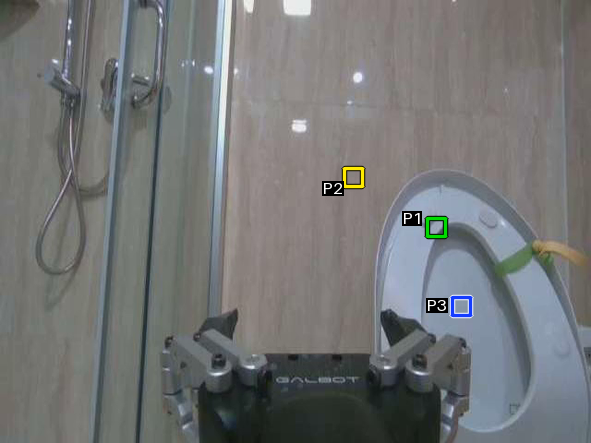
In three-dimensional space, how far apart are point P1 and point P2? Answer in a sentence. In the real scene, point P1 and point P2 are separated by 34.7 cm, point to point.
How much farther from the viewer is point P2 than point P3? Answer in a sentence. Relative to point P3, point P2 is further back by 30.6 cm.
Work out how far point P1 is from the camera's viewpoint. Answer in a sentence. Measured from the camera, point P1 is 64.1 cm away.
